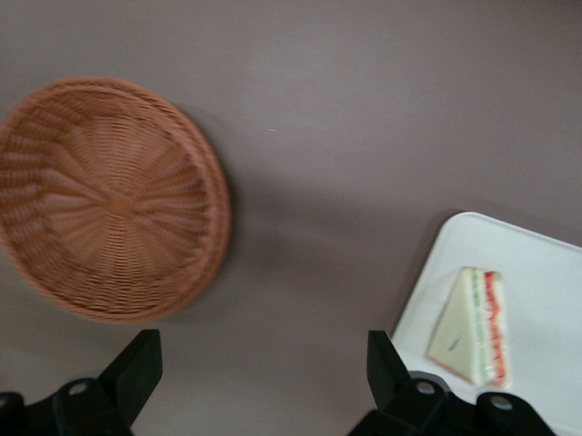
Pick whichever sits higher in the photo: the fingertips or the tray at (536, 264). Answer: the tray at (536, 264)
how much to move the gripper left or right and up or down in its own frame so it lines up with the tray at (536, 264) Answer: right: 33.0 centimetres / down: 5.1 centimetres
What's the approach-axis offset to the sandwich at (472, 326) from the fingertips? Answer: 23.0 centimetres
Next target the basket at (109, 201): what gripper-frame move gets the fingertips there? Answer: left: 22.1 centimetres / up: 3.2 centimetres / forward: 29.6 centimetres
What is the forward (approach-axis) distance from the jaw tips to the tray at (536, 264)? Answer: 28.7 centimetres
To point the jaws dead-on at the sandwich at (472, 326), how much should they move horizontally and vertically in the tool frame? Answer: right: 22.3 centimetres / down: 10.9 centimetres
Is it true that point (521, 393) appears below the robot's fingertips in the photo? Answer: yes
